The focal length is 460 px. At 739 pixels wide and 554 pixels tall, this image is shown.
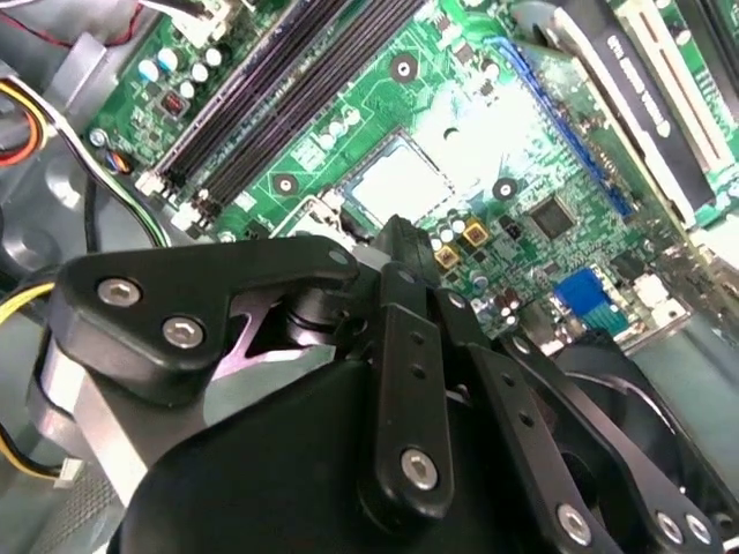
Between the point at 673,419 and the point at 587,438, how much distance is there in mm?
99

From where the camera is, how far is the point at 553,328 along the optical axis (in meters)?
0.239

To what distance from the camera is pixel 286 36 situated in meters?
0.180

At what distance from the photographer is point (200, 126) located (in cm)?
18.8

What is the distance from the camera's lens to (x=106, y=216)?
0.238 m

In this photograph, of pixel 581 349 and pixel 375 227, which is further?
pixel 375 227

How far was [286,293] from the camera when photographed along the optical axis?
0.355ft

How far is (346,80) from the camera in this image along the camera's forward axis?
0.193 m

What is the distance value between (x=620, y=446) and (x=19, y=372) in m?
0.266

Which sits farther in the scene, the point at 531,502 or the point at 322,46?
the point at 322,46

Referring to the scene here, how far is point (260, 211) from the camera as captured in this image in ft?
0.746

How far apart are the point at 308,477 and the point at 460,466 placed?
0.028 meters

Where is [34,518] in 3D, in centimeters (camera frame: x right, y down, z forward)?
(-14.5, 10.6, 19.6)

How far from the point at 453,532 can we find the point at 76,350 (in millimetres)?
61

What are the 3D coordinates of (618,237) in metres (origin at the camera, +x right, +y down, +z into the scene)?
(0.131, -0.020, 0.237)

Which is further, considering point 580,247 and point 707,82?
point 580,247

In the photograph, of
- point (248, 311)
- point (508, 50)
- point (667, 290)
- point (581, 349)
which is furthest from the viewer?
point (667, 290)

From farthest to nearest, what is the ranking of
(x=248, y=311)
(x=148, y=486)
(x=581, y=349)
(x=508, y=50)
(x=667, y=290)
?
(x=667, y=290)
(x=581, y=349)
(x=508, y=50)
(x=248, y=311)
(x=148, y=486)

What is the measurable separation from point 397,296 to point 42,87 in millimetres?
201

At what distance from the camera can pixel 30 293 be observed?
0.183m

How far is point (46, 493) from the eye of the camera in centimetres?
20.6

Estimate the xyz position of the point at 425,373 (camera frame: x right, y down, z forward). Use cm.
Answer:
(1.0, 1.8, 8.4)

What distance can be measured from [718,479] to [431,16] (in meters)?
0.195
